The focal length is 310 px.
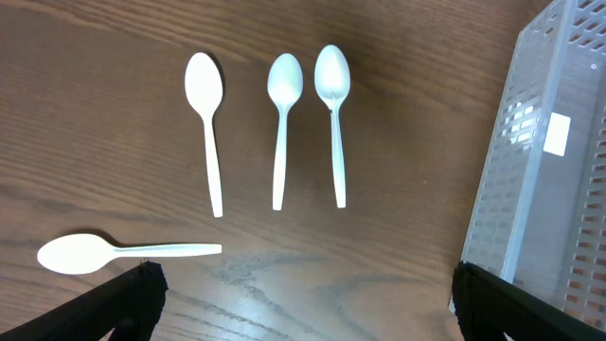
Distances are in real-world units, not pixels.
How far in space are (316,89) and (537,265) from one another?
0.959 ft

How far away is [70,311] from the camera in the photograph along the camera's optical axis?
6.4 centimetres

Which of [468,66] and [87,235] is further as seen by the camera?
[468,66]

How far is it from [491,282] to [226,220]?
268 mm

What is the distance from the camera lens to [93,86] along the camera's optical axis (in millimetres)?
325

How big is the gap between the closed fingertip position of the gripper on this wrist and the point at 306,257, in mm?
222

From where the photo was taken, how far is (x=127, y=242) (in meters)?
0.307

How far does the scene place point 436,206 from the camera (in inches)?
12.61

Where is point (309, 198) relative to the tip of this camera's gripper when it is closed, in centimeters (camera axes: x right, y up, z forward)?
(0.5, 0.5, 22.2)

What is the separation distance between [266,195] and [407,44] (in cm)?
22.8

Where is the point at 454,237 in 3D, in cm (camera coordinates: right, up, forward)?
(15.5, -6.9, 31.7)

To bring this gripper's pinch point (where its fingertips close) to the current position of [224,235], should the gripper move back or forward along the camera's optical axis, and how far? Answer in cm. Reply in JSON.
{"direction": "forward", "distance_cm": 21.5}

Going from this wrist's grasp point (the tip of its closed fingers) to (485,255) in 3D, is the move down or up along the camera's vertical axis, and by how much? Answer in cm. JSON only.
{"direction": "down", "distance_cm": 4.1}

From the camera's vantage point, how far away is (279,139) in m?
0.322

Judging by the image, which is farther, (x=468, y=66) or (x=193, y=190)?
(x=468, y=66)

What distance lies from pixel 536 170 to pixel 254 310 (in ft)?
0.915

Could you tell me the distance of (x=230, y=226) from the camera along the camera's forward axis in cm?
31.2

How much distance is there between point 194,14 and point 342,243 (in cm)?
29.6

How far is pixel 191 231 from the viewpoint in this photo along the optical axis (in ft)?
1.017

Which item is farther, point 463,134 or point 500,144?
point 463,134

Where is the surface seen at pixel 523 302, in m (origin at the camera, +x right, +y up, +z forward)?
(0.048, -0.029, 0.067)

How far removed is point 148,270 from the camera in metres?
0.088

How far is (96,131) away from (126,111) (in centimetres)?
3.7

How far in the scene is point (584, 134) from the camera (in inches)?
13.04

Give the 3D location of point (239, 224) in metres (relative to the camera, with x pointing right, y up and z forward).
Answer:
(-0.067, -0.055, 0.312)
